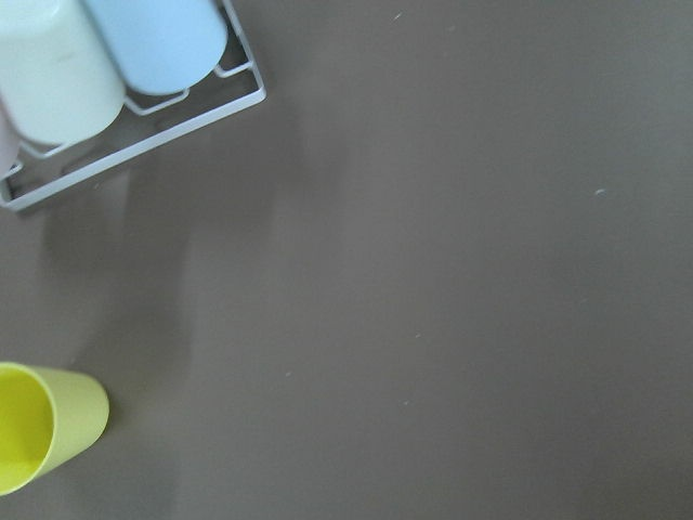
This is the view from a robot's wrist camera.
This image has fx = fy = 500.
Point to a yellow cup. x=39, y=440
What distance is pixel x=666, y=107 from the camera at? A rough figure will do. 398 mm
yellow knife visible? no
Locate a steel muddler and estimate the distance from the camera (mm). no steel muddler in view
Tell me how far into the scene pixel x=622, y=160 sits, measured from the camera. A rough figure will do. 393 mm
